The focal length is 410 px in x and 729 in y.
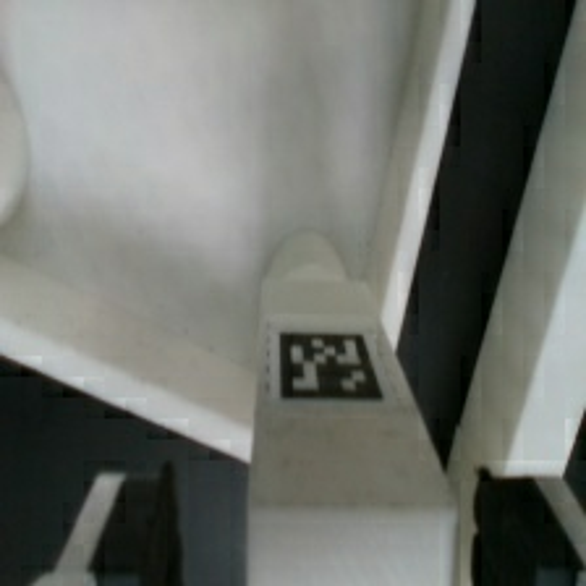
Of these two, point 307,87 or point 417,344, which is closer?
point 307,87

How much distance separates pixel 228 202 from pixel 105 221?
0.043 meters

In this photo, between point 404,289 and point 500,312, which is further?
point 500,312

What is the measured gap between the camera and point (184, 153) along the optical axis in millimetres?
143

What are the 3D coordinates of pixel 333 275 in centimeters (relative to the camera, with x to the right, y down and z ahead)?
(1.2, -0.2, 14.0)

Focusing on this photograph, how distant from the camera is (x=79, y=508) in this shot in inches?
6.50

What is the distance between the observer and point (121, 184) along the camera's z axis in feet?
0.472

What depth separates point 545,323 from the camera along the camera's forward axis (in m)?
0.135

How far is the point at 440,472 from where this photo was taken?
0.066 meters

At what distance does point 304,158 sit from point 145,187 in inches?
2.21

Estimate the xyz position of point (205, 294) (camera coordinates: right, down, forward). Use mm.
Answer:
(-34, 1, 152)

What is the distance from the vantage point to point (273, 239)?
0.150m

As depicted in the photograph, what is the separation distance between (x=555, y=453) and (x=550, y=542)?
8.6cm

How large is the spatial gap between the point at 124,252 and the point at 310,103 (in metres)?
0.072

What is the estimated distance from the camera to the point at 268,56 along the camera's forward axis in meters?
0.140

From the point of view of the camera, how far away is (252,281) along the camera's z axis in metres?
0.152

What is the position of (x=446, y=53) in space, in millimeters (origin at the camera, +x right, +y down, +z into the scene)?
(42, -38, 118)

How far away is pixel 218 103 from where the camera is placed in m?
0.141

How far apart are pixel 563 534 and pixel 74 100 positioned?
5.89 inches

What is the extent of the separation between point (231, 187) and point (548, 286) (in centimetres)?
10.8
